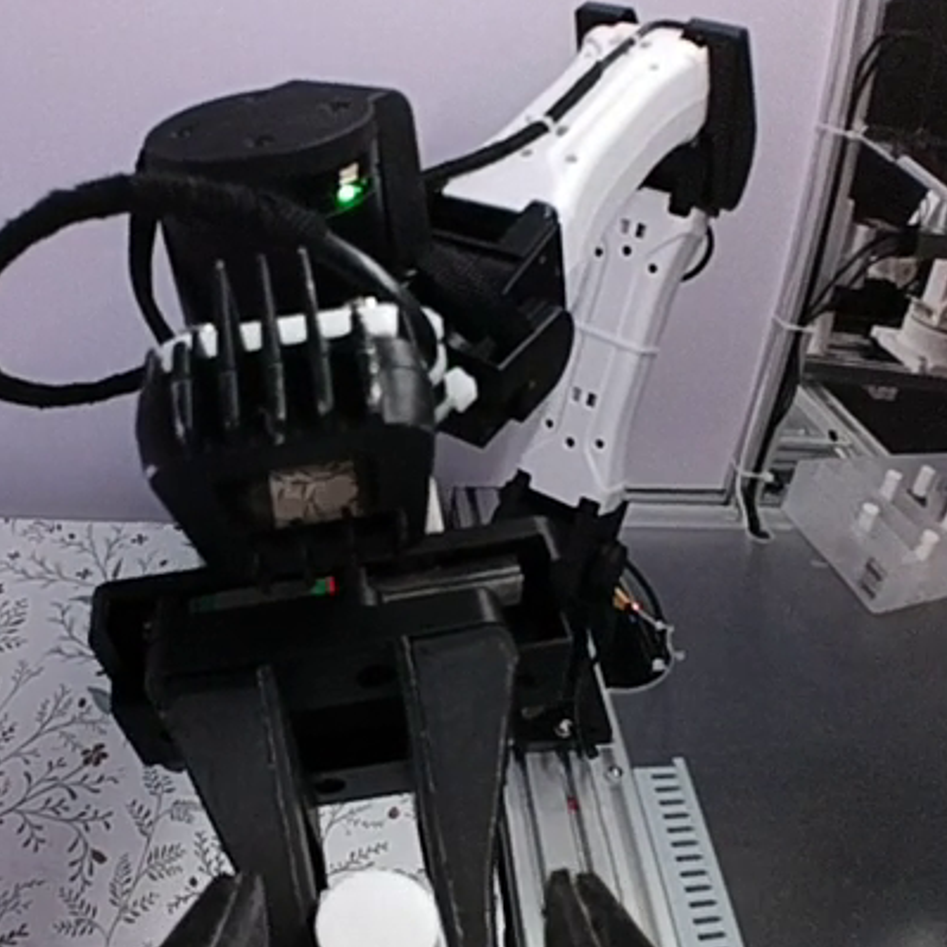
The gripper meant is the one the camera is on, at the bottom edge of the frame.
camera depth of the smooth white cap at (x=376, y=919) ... 9.3 cm
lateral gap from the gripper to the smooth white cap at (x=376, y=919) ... left by 0.4 cm
